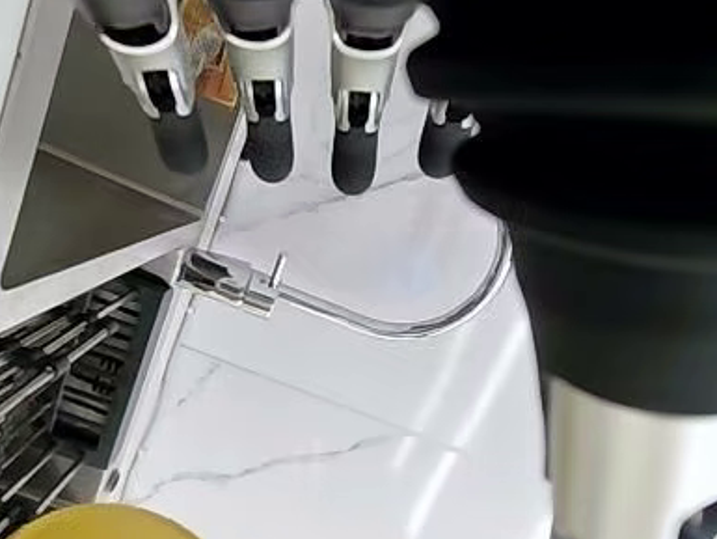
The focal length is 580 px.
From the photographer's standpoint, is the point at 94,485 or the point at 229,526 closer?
the point at 94,485

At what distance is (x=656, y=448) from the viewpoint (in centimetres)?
6.0

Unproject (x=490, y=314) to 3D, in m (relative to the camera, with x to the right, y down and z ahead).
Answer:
(0.170, 0.058, 0.750)

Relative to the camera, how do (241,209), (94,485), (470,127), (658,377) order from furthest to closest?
(241,209) > (94,485) > (470,127) > (658,377)

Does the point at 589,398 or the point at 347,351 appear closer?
the point at 589,398

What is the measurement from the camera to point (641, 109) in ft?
0.17

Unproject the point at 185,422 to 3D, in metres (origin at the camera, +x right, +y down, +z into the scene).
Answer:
(-0.235, 0.206, 0.775)

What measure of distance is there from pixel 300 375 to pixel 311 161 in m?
0.28

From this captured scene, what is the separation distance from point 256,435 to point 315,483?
0.11m

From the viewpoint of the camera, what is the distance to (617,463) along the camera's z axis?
0.208 ft

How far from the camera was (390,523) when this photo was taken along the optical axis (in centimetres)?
80.7

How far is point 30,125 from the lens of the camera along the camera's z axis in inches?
9.07

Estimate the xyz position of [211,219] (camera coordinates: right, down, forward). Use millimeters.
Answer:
(-163, -56, 640)

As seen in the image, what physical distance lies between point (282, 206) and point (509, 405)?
39.9 cm

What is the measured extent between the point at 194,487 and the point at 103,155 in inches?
18.40

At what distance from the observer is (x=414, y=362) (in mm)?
762

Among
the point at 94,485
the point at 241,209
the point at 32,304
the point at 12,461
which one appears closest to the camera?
the point at 32,304

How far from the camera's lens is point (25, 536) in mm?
417

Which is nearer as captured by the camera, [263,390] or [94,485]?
[94,485]

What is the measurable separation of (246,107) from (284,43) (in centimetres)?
2.4

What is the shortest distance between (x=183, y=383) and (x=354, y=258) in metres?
0.28

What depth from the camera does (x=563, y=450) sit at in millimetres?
70

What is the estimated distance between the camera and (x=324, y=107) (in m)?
0.70
